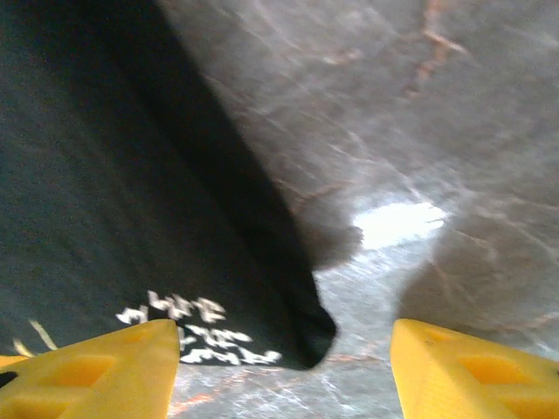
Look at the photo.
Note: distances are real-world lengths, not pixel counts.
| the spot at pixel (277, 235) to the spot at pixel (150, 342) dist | 4.0 centimeters. |
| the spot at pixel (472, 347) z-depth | 7.2 centimeters. |
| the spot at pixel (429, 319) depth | 9.1 centimeters. |
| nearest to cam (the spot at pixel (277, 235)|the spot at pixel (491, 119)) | The spot at pixel (491, 119). |
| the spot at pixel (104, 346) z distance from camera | 7.4 centimeters. |
